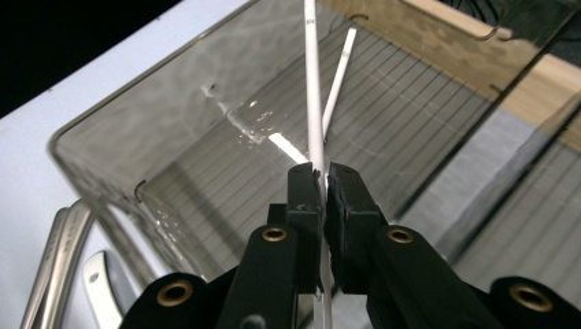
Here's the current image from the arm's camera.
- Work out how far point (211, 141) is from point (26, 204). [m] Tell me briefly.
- Measured in 3D, the distance from point (211, 141) to point (26, 204) is 0.153 meters.
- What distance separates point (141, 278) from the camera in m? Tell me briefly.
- The camera is separated from point (141, 278) by 0.122 meters.
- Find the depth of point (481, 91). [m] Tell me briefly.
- Looking through the camera, point (481, 91) is about 0.228 meters away.
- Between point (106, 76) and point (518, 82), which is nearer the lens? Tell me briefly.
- Of point (518, 82) and point (106, 76), the one in front from the camera's view is point (518, 82).
